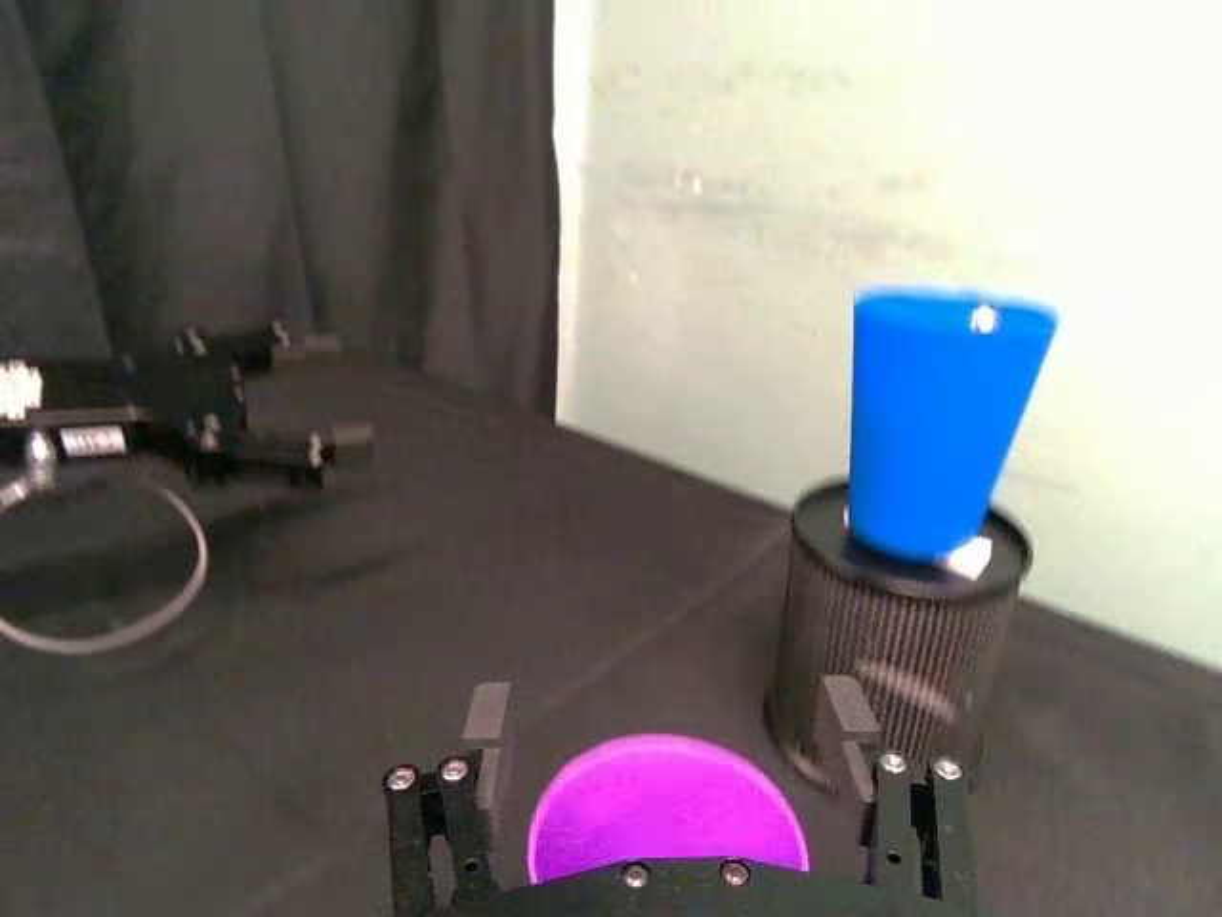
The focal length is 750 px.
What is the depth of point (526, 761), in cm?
29.7
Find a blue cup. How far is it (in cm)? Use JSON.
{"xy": [948, 362], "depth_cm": 22.2}
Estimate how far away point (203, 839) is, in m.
0.257
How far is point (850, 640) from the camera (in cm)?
26.0
